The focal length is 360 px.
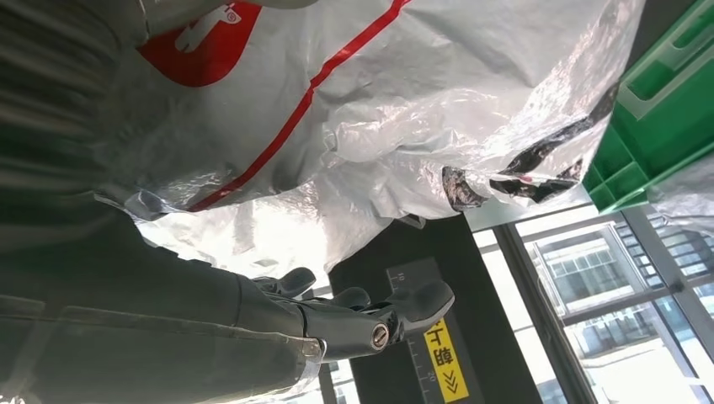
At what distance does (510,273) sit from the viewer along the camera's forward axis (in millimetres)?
2967

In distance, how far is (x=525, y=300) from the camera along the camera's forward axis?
290.5 cm
